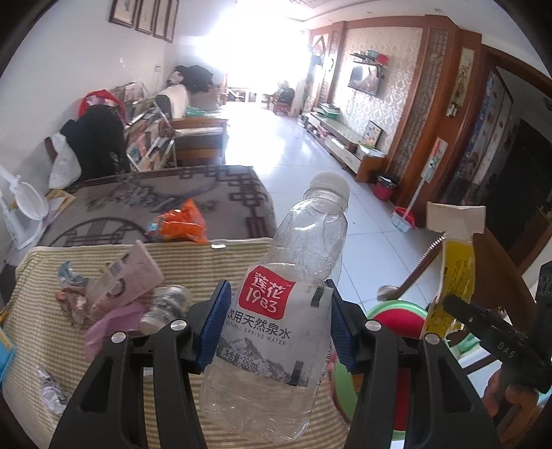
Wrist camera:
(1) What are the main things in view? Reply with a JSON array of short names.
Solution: ["clear bottle", "black gripper", "table with striped cloth", "orange crumpled packet", "pale pink carton", "silvery cylinder", "green and red container", "yellowish packet", "wooden-framed wall opening", "tiled floor"]
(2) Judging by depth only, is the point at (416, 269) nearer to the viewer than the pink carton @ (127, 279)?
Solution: No
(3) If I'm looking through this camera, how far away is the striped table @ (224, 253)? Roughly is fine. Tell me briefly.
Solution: I'd say 41 centimetres.
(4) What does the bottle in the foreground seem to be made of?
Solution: Clear plastic
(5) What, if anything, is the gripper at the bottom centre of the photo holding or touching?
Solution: It is holding a clear bottle with a red and dark label.
